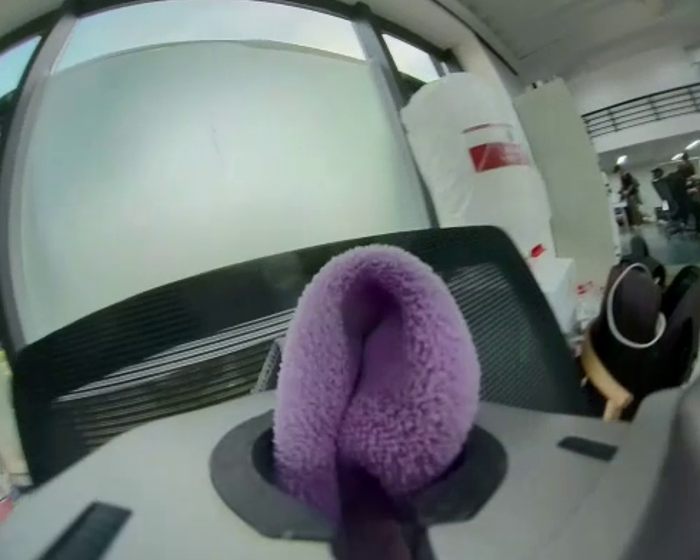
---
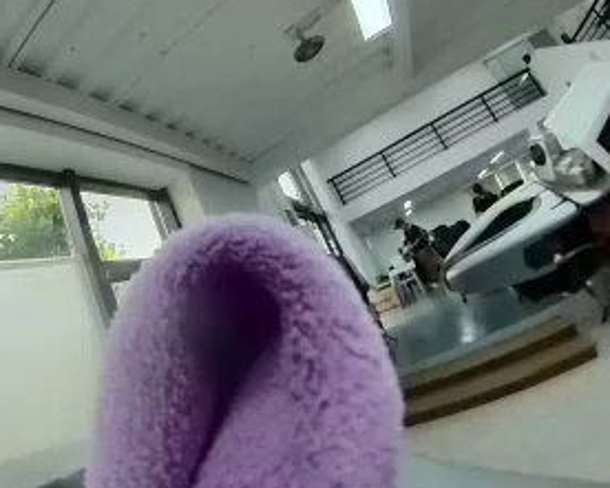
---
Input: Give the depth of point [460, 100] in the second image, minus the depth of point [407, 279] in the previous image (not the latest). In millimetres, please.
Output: 5616 mm
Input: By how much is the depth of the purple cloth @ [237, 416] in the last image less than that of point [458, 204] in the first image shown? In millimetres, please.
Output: 387 mm
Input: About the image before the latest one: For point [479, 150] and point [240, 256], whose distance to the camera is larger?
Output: point [240, 256]
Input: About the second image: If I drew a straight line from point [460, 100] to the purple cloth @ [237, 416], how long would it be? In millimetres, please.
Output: 6769 mm
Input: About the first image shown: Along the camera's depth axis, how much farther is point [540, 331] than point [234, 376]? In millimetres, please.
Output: 74 mm
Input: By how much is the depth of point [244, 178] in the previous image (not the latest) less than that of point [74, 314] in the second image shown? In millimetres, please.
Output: 819 mm
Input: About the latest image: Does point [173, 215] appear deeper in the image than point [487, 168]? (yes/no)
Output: no
